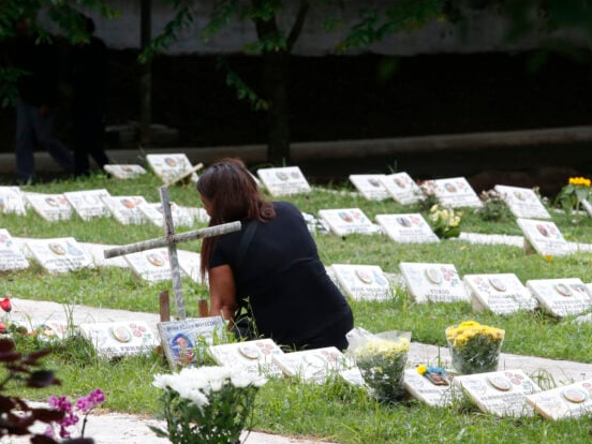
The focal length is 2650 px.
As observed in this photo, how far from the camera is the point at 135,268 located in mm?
18583

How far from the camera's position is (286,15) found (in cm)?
4818

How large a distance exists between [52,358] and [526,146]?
30756mm

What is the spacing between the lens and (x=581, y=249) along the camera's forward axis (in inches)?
875

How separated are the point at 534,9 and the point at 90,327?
8.66 meters

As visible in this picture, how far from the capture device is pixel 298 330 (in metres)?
13.8

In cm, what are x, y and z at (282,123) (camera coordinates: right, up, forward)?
(-18, 129, 3470)

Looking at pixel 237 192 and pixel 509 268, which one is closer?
pixel 237 192

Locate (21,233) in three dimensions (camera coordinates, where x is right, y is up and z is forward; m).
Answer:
(-2.32, -0.10, 22.43)

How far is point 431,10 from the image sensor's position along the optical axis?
21.3 m

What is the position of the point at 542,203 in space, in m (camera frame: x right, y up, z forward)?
(2.49, 0.19, 26.71)

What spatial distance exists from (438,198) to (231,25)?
2259 centimetres

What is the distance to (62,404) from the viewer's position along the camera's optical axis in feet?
25.1

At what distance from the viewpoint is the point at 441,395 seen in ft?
39.6

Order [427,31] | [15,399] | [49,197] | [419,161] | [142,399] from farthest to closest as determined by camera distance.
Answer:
[427,31] → [419,161] → [49,197] → [142,399] → [15,399]

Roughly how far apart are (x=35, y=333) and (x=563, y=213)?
502 inches

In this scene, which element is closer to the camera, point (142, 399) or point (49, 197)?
point (142, 399)

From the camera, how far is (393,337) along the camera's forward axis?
1253 cm

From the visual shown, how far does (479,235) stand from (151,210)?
2976 millimetres

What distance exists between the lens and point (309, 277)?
44.7 feet

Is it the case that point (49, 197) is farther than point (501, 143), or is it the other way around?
point (501, 143)

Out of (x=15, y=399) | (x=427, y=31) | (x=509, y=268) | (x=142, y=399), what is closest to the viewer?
(x=15, y=399)

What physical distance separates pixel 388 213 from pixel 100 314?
913cm
